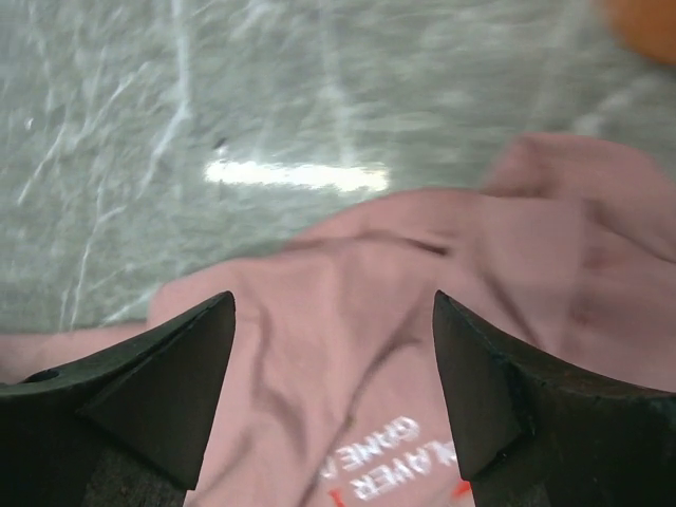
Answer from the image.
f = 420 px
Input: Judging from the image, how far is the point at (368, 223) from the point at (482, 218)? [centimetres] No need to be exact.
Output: 7
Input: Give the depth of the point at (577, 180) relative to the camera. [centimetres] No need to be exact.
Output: 24
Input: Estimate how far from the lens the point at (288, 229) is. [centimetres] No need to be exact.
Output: 29
